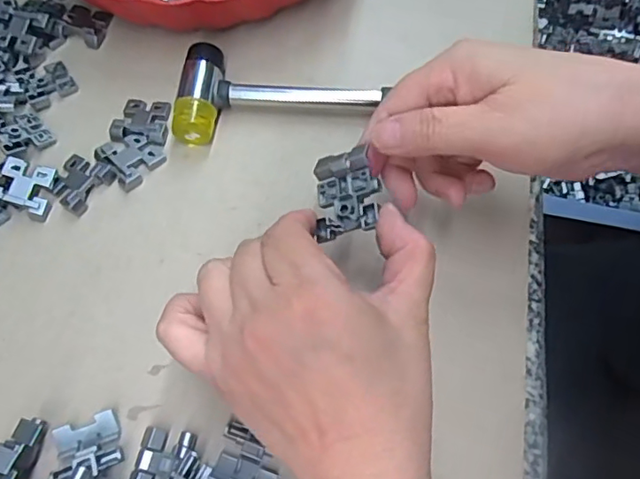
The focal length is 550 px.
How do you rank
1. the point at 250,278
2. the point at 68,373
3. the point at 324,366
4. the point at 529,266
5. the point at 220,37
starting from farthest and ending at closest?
1. the point at 220,37
2. the point at 529,266
3. the point at 68,373
4. the point at 250,278
5. the point at 324,366

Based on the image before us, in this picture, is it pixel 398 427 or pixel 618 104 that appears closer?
pixel 398 427

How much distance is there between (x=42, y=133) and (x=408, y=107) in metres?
0.218

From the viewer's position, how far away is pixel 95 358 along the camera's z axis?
0.267m

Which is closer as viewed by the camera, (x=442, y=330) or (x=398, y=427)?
(x=398, y=427)

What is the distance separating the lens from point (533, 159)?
0.223 meters

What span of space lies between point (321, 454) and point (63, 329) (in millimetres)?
154

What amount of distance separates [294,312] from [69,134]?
0.706 feet

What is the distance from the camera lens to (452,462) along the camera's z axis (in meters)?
0.246

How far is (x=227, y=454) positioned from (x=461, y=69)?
195mm

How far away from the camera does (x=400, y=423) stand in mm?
190

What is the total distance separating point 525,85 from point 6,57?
0.311m

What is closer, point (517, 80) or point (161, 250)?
point (517, 80)

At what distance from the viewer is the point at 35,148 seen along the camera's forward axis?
0.319m

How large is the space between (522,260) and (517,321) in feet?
0.112

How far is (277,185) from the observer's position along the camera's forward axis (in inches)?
12.23

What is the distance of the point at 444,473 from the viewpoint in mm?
244

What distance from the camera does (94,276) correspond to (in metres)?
0.286

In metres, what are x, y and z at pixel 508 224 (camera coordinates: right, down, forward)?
(0.102, -0.008, 0.298)

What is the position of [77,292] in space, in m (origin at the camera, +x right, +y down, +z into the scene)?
(-0.126, 0.027, 0.283)

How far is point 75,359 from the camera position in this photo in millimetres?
267

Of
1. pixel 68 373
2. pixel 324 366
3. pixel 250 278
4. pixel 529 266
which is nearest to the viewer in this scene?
pixel 324 366

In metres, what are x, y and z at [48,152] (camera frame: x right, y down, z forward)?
(-0.160, -0.051, 0.319)
